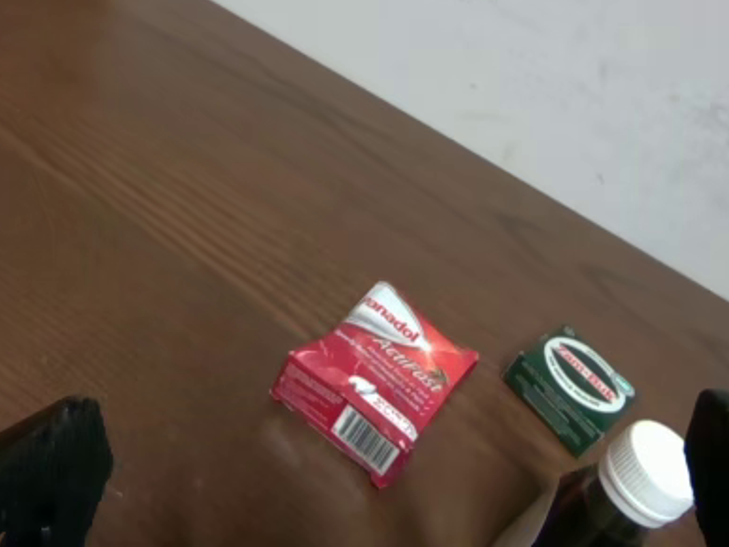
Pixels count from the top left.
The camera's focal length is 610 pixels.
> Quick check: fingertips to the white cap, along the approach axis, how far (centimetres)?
Approx. 7.3 centimetres.
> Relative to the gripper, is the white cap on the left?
No
